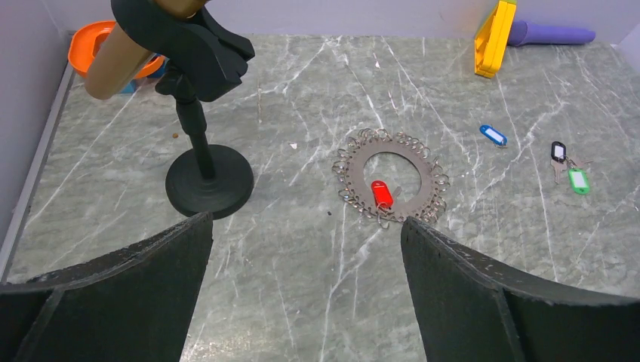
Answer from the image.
The red key sits 17.6 inches from the camera.
To reach the red key, the hand has to go right.
